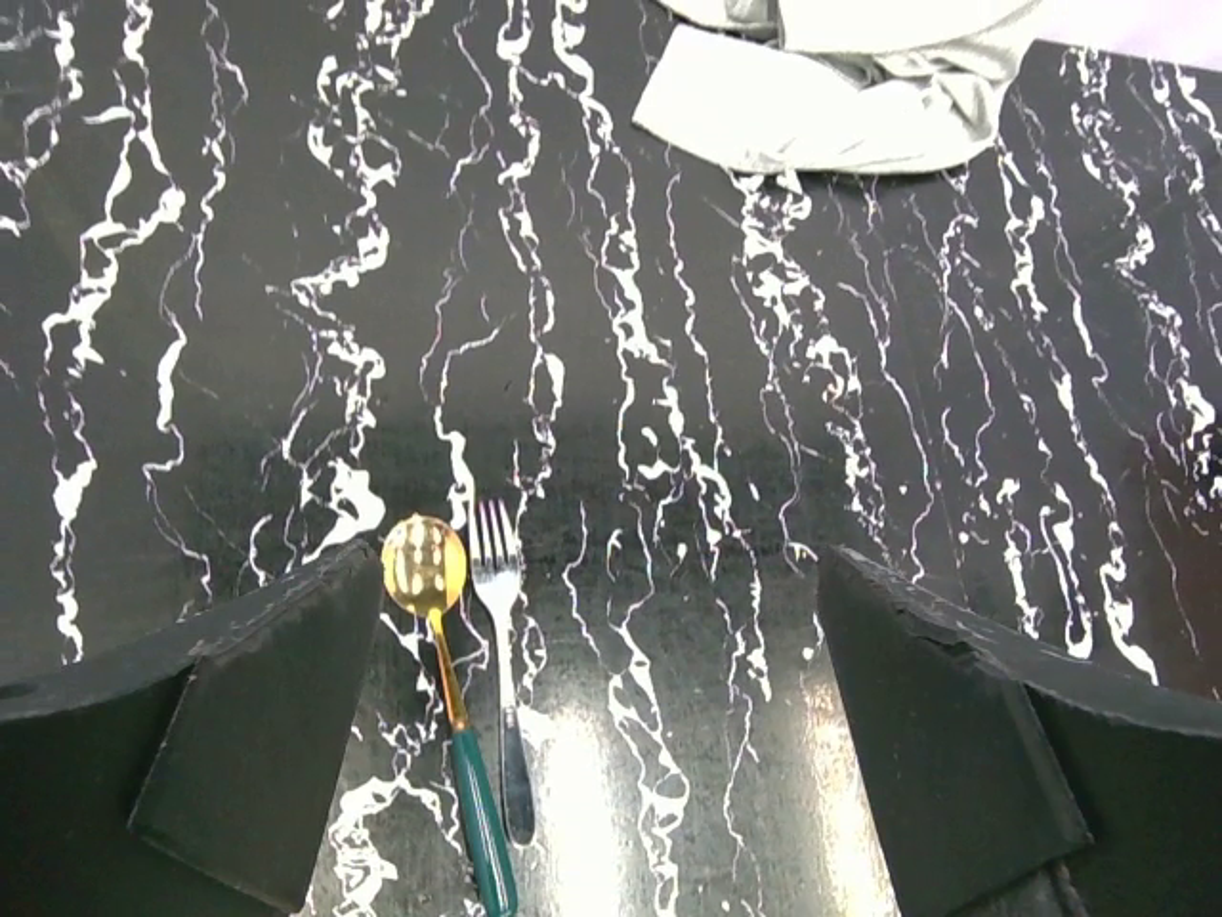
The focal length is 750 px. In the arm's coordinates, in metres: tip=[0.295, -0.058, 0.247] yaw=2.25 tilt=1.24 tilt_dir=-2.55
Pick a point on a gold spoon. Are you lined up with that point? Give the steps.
Gold spoon: pixel (422, 553)
Going straight down, the gripper lands at: (482, 670)
Error right in the image ≈ -0.034 m
Error up in the image ≈ 0.050 m
Image right, in the arm's axes = (cos(yaw), sin(yaw)) = (cos(2.25), sin(2.25)) = (-0.628, 0.778)
Image up, in the arm's axes = (-sin(yaw), cos(yaw)) = (-0.778, -0.628)
Move = error right · image right + error up · image up = -0.034 · (-0.628, 0.778) + 0.050 · (-0.778, -0.628) = (-0.018, -0.058) m
Goal = tip + move = (0.295, -0.058) + (-0.018, -0.058) = (0.277, -0.116) m
Distance to move = √((-0.018)² + (-0.058)²) = 0.061 m
Lined up (within 0.02 m)? 0.061 ≥ 0.02, so no
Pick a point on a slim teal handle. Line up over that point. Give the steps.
Slim teal handle: pixel (482, 822)
Going straight down, the gripper lands at: (482, 670)
Error right in the image ≈ 0.004 m
Error up in the image ≈ -0.067 m
Image right, in the arm's axes = (cos(yaw), sin(yaw)) = (cos(2.25), sin(2.25)) = (-0.628, 0.778)
Image up, in the arm's axes = (-sin(yaw), cos(yaw)) = (-0.778, -0.628)
Move = error right · image right + error up · image up = 0.004 · (-0.628, 0.778) + (-0.067) · (-0.778, -0.628) = (0.050, 0.045) m
Goal = tip + move = (0.295, -0.058) + (0.050, 0.045) = (0.345, -0.013) m
Distance to move = √(0.050² + 0.045²) = 0.067 m
Lined up already (within 0.02 m)? 0.067 ≥ 0.02, so no
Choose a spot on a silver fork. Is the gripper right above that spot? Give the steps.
Silver fork: pixel (493, 539)
Going straight down, the gripper lands at: (482, 670)
Error right in the image ≈ 0.000 m
Error up in the image ≈ 0.063 m
Image right, in the arm's axes = (cos(yaw), sin(yaw)) = (cos(2.25), sin(2.25)) = (-0.628, 0.778)
Image up, in the arm's axes = (-sin(yaw), cos(yaw)) = (-0.778, -0.628)
Move = error right · image right + error up · image up = 0.000 · (-0.628, 0.778) + 0.063 · (-0.778, -0.628) = (-0.049, -0.040) m
Goal = tip + move = (0.295, -0.058) + (-0.049, -0.040) = (0.246, -0.098) m
Distance to move = √((-0.049)² + (-0.040)²) = 0.063 m
Lined up (within 0.02 m)? 0.063 ≥ 0.02, so no
